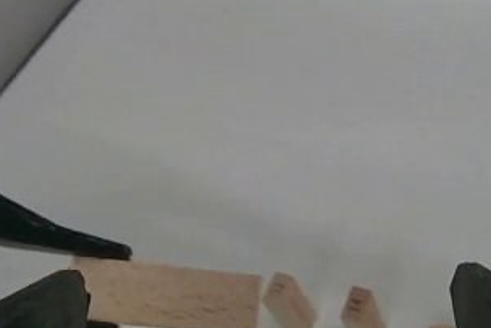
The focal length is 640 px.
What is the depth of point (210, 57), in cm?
71.4
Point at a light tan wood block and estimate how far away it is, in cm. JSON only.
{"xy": [131, 293], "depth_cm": 25.1}
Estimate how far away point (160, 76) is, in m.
0.718
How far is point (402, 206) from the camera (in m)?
0.543
